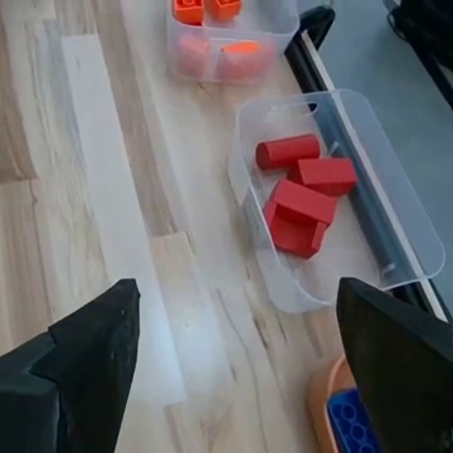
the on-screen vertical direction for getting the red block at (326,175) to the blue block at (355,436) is down
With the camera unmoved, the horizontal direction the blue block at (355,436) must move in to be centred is left.
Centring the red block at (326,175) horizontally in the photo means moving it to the left.
